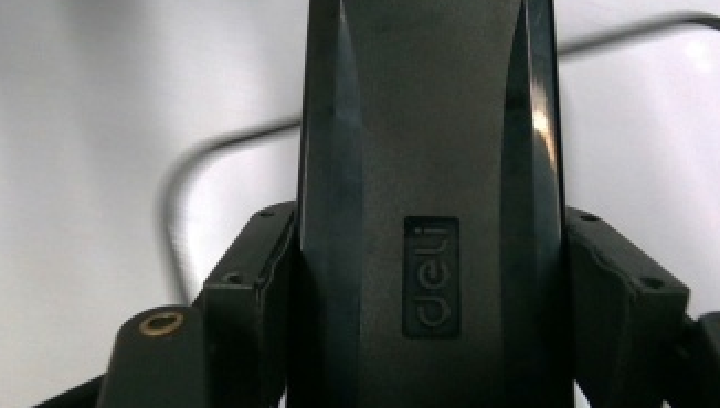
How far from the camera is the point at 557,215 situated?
0.254ft

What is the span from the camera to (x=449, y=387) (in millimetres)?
72

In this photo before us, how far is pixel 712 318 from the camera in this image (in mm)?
59

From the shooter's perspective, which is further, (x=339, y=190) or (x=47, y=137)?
(x=47, y=137)

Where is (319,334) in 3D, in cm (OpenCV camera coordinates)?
(-0.6, 2.0, 7.5)

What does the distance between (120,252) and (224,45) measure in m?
0.058

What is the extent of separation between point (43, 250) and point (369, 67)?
0.294 feet

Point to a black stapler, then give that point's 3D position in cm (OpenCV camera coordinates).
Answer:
(433, 210), at (1.2, 0.1, 7.8)

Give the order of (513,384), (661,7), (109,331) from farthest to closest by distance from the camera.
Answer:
(661,7), (109,331), (513,384)

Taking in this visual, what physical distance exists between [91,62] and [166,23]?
0.071ft

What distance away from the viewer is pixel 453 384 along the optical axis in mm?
72

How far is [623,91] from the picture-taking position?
0.123m

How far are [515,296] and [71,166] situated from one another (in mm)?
107

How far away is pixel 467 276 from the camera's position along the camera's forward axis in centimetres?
7.6

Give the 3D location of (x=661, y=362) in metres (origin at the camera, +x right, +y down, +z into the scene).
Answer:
(0.039, 0.021, 0.061)

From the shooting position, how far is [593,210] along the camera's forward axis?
0.381 ft

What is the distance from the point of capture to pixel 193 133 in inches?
4.76

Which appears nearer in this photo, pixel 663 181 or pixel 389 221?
pixel 389 221
